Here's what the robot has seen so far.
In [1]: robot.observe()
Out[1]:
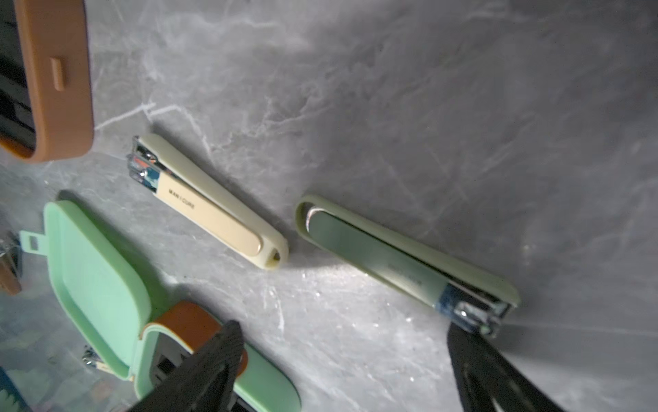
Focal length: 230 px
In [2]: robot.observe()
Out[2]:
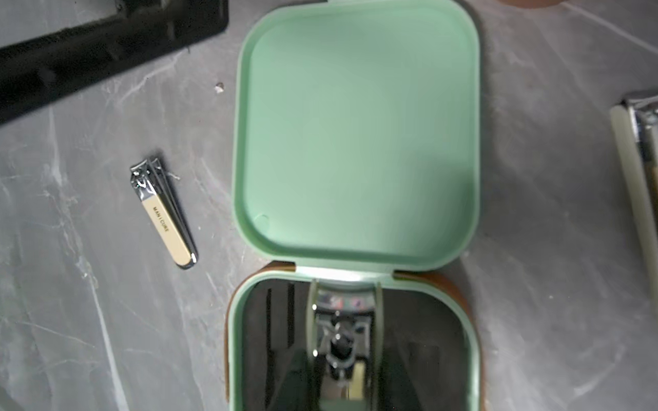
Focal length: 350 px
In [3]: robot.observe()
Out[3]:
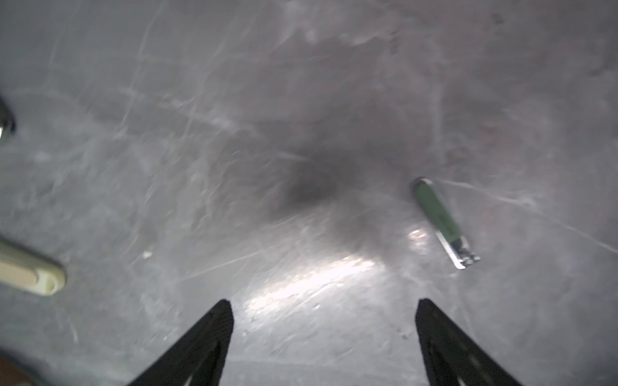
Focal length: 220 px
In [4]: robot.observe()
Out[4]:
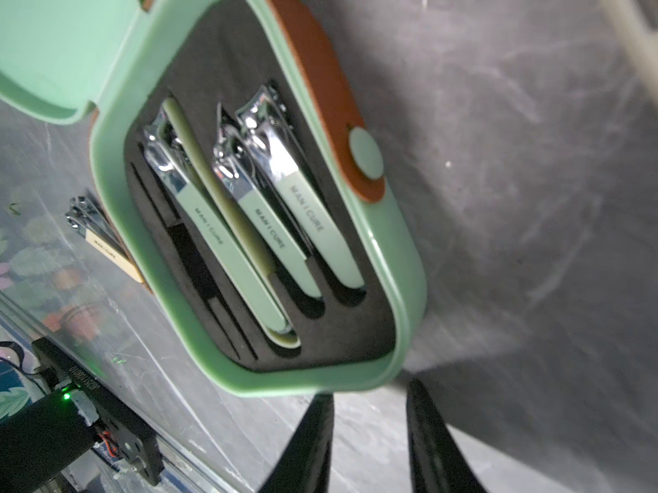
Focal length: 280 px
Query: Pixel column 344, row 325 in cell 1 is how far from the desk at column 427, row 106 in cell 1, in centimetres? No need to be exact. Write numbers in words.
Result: Ten centimetres
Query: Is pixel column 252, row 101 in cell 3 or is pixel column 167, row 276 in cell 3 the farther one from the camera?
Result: Pixel column 167, row 276 in cell 3
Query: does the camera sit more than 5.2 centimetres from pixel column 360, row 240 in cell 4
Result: Yes
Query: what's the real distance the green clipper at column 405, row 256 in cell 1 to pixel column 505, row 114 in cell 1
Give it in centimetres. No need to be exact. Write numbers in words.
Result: Five centimetres
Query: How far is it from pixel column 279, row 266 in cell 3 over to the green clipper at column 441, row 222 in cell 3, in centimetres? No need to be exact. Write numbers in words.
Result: Eleven centimetres
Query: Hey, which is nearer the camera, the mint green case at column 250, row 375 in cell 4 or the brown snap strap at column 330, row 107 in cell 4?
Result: The brown snap strap
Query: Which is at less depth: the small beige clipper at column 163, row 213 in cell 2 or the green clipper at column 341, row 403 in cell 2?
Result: The green clipper
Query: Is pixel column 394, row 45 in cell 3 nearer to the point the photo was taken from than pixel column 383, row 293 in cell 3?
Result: Yes
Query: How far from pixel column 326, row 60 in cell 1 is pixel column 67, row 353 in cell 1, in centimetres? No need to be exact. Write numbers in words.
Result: Thirty-seven centimetres
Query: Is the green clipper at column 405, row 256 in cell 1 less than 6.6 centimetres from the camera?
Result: No
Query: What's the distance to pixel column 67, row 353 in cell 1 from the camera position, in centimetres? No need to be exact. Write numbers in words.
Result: Twenty-four centimetres
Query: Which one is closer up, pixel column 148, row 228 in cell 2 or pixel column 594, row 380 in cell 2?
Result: Pixel column 594, row 380 in cell 2
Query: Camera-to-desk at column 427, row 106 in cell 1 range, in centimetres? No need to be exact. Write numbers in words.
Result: Eight centimetres
